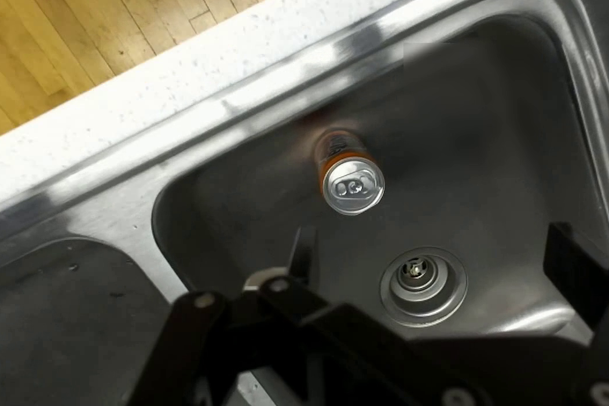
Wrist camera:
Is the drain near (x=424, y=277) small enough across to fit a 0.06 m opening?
no

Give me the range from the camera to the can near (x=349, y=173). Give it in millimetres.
361 mm

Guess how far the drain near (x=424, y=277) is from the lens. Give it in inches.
22.3 in

